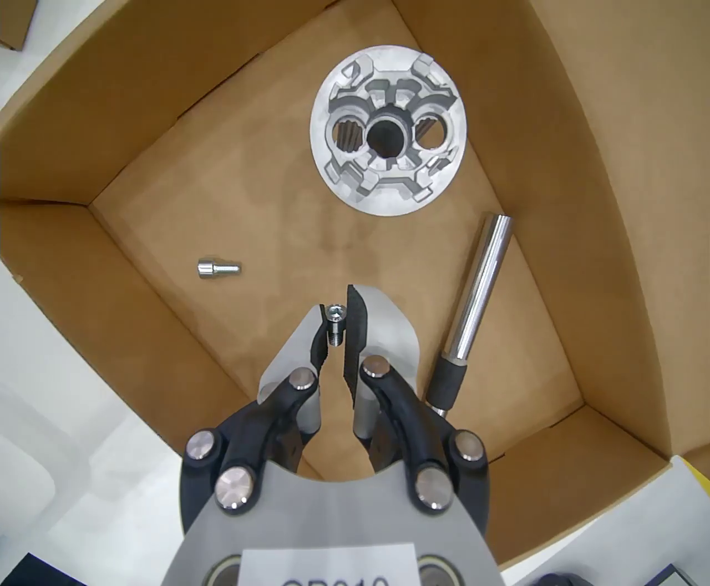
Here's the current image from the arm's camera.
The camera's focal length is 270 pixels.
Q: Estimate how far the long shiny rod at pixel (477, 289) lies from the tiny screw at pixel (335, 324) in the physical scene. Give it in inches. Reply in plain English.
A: The straight-line distance between the tiny screw at pixel (335, 324) and the long shiny rod at pixel (477, 289) is 3.7 in.
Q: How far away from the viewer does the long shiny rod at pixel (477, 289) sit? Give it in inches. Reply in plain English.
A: The camera is separated from the long shiny rod at pixel (477, 289) by 6.2 in.
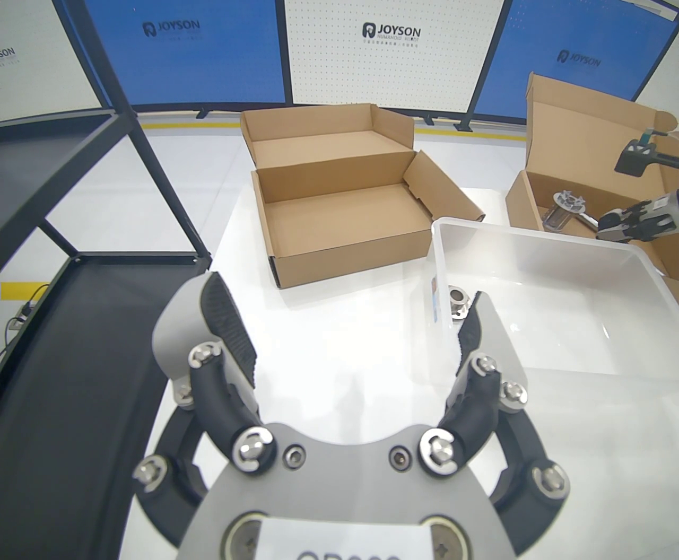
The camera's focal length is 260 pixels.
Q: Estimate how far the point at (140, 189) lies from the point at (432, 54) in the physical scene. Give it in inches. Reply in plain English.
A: The straight-line distance between the point at (432, 54) and the point at (140, 189) is 79.5 in.
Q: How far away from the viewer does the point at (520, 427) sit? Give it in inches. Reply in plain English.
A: The camera is separated from the point at (520, 427) by 2.9 in.
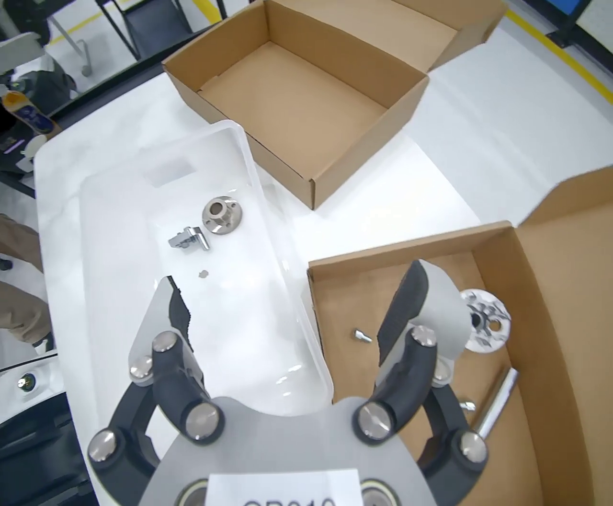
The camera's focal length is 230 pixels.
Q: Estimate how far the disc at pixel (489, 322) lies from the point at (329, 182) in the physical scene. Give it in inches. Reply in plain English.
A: The straight-line distance between the point at (329, 182) and the disc at pixel (489, 322) is 9.0 in.
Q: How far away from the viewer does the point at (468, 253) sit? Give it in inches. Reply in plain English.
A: The camera is separated from the point at (468, 253) by 10.7 in.
